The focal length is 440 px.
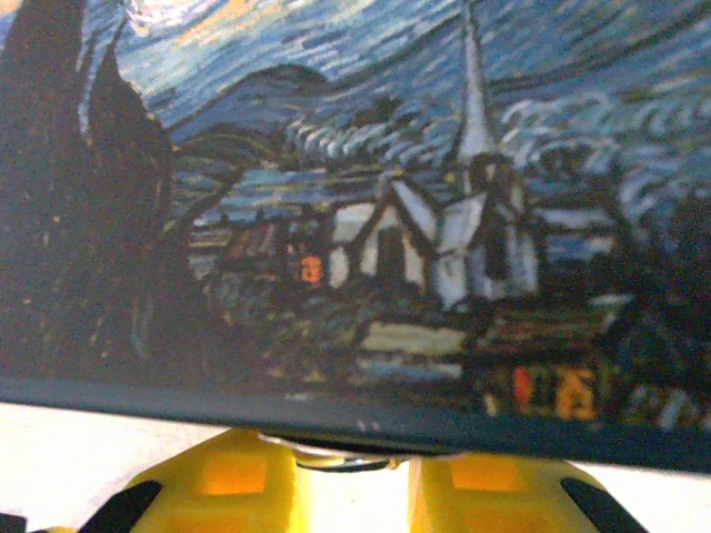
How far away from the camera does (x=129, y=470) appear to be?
0.882 feet

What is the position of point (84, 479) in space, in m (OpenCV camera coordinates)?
(-0.180, 0.143, 0.293)

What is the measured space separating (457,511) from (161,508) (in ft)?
0.130

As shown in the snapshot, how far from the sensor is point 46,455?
31.0 cm

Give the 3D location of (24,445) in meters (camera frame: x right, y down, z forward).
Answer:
(-0.241, 0.132, 0.320)

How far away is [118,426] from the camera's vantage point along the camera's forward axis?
26.7 cm

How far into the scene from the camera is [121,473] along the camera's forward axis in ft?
0.895

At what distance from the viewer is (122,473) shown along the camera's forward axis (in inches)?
10.71

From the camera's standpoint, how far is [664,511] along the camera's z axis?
0.143m

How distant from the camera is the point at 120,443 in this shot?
268mm

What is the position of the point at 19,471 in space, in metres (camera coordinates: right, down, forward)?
(-0.252, 0.155, 0.330)

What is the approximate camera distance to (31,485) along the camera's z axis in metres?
0.326

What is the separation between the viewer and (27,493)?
0.331 metres
